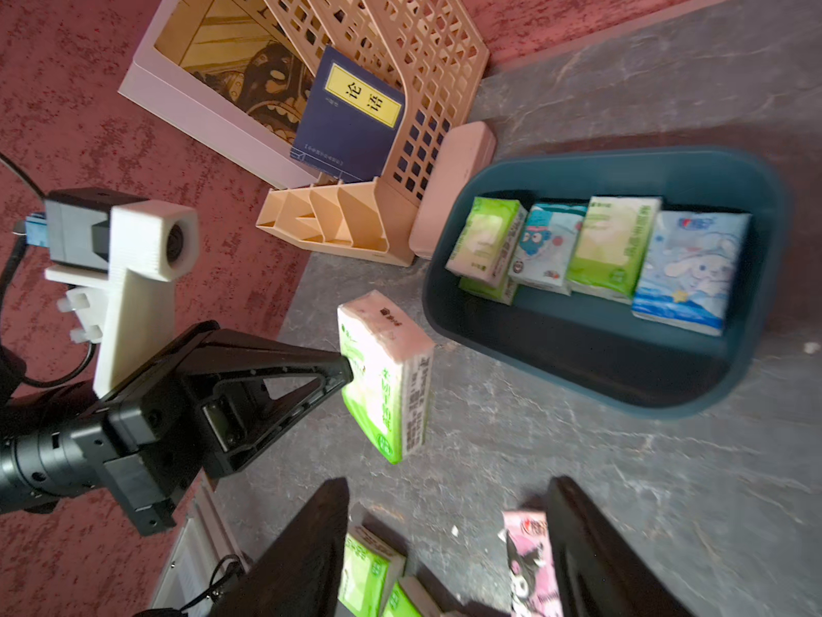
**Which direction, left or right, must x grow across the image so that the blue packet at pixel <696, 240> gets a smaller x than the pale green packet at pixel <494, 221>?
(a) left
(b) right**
a

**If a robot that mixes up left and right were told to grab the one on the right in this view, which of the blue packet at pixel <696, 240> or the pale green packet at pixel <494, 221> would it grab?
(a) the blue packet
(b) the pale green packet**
b

